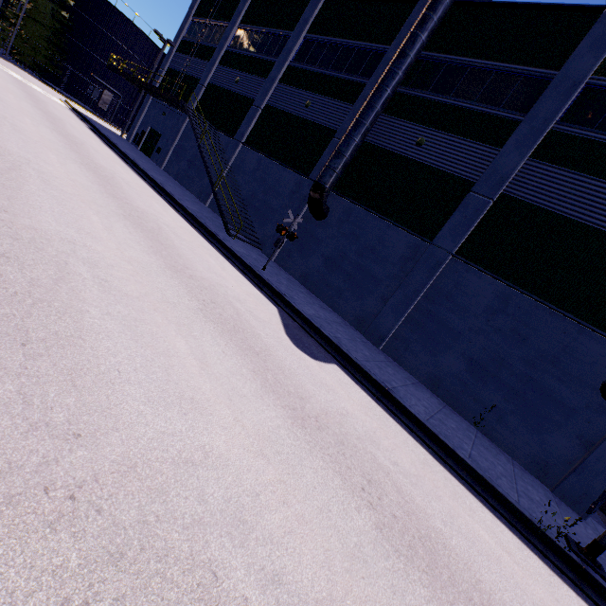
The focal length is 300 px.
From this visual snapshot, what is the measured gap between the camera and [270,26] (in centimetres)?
2141

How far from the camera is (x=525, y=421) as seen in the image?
10.3 m

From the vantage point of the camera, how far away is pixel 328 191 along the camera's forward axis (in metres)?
15.1

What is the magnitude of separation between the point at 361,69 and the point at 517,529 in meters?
20.4

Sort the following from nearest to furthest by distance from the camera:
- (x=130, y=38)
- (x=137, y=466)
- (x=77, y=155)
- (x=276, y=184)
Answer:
1. (x=137, y=466)
2. (x=77, y=155)
3. (x=276, y=184)
4. (x=130, y=38)

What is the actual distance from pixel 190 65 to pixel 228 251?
23657mm

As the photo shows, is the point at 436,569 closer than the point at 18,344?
No

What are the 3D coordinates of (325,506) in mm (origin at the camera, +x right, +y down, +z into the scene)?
(275, 2506, 3738)

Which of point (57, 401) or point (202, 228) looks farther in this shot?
point (202, 228)

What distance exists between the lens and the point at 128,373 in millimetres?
3713

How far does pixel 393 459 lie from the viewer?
5832mm

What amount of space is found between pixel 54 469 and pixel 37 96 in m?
29.9

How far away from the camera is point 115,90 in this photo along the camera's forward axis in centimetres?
4144

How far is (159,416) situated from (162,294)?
326 centimetres

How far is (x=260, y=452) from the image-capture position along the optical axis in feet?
12.8

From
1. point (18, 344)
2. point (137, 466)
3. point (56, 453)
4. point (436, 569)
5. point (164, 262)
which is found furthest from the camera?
point (164, 262)

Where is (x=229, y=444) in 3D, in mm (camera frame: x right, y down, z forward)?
(-893, 1722, 3686)

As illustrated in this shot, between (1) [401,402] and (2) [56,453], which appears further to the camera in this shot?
(1) [401,402]

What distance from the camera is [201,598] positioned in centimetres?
222

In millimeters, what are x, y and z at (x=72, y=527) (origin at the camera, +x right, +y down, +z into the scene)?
(-1624, 1584, 2135)

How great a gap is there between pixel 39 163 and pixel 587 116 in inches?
716

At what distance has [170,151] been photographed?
25531 millimetres

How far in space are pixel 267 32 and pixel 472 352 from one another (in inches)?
985
